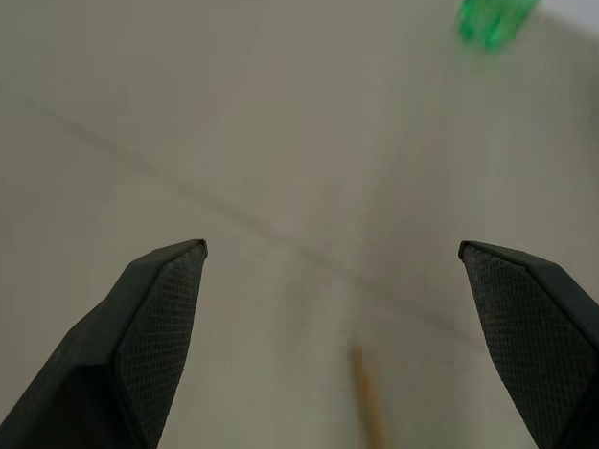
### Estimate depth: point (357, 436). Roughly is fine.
roughly 8 inches

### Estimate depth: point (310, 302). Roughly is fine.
roughly 10 inches

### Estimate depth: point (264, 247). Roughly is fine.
roughly 11 inches

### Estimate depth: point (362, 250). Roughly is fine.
roughly 11 inches

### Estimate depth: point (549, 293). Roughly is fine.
roughly 3 inches

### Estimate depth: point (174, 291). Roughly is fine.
roughly 3 inches

